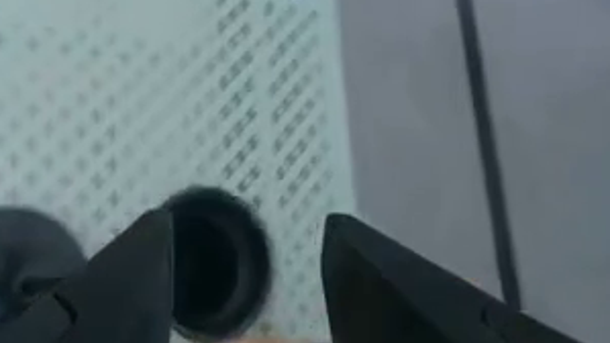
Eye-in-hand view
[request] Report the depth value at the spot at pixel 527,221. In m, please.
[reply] Maybe 2.059 m.
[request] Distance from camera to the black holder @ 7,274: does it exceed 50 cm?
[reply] No
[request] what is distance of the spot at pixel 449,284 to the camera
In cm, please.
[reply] Somewhere near 8.1 cm.
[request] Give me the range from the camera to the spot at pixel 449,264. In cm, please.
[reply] The camera is 183.2 cm from the spot at pixel 449,264.
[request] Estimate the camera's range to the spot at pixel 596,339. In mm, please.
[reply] Maybe 2140 mm.
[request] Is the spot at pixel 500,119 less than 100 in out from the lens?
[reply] Yes
